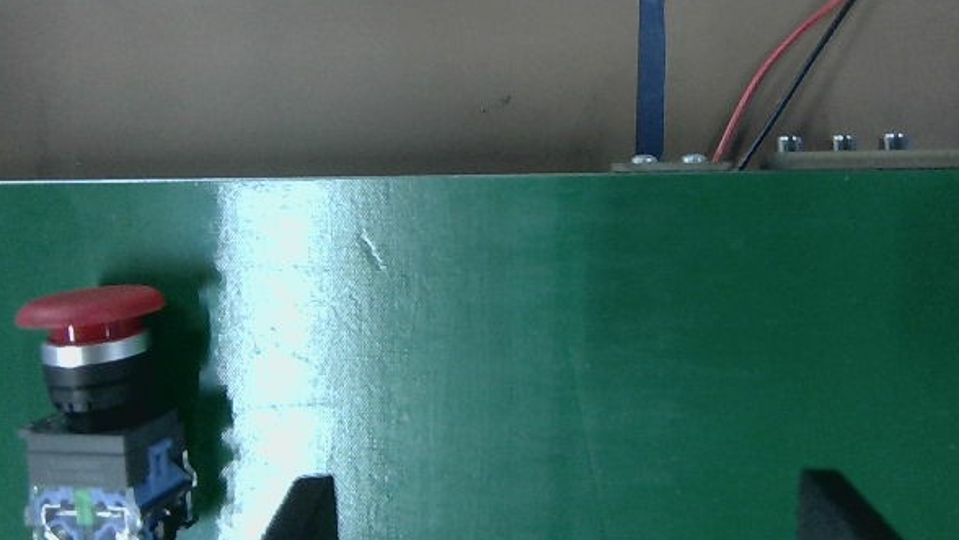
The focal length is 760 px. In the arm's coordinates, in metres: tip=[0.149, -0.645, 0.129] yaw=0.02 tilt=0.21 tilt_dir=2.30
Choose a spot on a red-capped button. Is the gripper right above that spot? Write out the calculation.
Red-capped button: at (88, 315)
Where the gripper would land: (579, 422)
Error right in the image ~ -0.142 m
Error up in the image ~ 0.035 m
Image right, in the arm's axes = (cos(yaw), sin(yaw)) = (cos(0.02), sin(0.02)) = (1.000, 0.020)
Image up, in the arm's axes = (-sin(yaw), cos(yaw)) = (-0.020, 1.000)
Move = error right * image right + error up * image up = -0.142 * (1.000, 0.020) + 0.035 * (-0.020, 1.000) = (-0.143, 0.032) m
Goal = tip + move = (0.149, -0.645) + (-0.143, 0.032) = (0.006, -0.613) m
Length of the move = sqrt((-0.143)**2 + 0.032**2) = 0.147 m
Lined up (within 0.02 m)? 0.147 >= 0.02, so no
